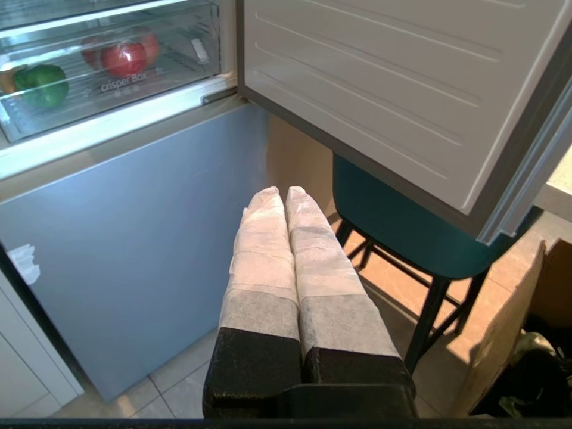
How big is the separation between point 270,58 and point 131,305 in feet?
2.15

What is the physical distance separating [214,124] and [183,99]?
82mm

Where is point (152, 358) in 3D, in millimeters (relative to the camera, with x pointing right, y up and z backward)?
(-397, -426, -1113)

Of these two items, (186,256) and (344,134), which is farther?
(186,256)

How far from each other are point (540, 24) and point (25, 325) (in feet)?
3.46

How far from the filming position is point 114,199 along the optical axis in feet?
2.40

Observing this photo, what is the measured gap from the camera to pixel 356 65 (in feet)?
1.94

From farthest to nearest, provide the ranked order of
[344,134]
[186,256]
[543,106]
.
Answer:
[186,256]
[344,134]
[543,106]

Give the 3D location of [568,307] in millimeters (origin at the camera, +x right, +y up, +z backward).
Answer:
(827, -275, -1222)

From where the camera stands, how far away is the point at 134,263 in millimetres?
858

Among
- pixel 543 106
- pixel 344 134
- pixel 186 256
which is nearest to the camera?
pixel 543 106

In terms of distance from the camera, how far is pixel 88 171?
65.9cm

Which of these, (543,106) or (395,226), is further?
(395,226)

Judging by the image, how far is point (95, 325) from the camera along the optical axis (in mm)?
876

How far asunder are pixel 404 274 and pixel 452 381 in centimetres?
42.3

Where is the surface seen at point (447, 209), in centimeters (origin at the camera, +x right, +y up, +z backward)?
(22.6, 0.8, -57.4)

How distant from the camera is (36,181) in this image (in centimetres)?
61.6

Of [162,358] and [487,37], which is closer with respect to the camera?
[487,37]

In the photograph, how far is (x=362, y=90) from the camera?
1.979ft

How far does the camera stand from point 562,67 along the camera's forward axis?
0.41 metres

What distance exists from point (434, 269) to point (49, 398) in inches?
42.36

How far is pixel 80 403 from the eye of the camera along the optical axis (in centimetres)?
111.2

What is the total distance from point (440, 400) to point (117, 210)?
43.05 inches
